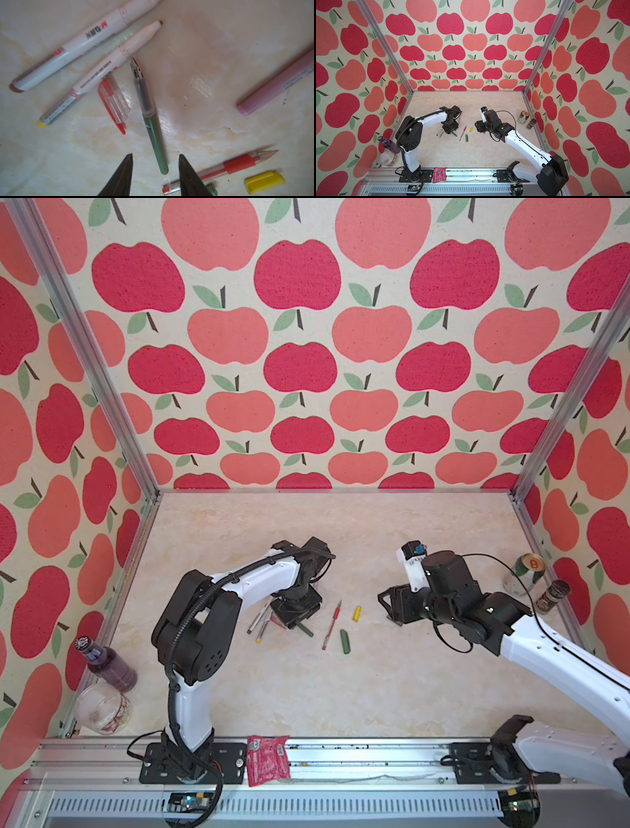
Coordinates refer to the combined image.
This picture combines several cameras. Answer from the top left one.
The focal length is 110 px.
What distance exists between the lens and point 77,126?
108 millimetres

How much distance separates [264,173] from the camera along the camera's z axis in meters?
0.136

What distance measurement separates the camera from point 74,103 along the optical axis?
0.302 feet

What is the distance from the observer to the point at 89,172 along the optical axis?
13.9 cm

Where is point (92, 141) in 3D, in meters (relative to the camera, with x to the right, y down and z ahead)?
(-0.066, 0.045, 0.117)

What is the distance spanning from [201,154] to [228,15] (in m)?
0.124

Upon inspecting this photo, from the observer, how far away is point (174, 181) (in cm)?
14.6

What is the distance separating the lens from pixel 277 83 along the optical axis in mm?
81

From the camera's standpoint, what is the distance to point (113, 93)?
0.302 ft

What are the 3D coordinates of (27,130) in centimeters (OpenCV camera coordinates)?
(-12.8, 3.3, 11.1)

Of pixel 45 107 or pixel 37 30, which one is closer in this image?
pixel 37 30

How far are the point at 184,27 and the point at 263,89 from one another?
0.254 ft

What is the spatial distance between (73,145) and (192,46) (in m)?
0.148

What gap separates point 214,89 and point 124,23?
3.21 inches

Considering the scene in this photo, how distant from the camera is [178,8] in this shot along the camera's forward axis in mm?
69

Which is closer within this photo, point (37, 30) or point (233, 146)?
point (37, 30)

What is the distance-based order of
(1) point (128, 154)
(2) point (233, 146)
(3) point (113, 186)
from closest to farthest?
(3) point (113, 186)
(1) point (128, 154)
(2) point (233, 146)
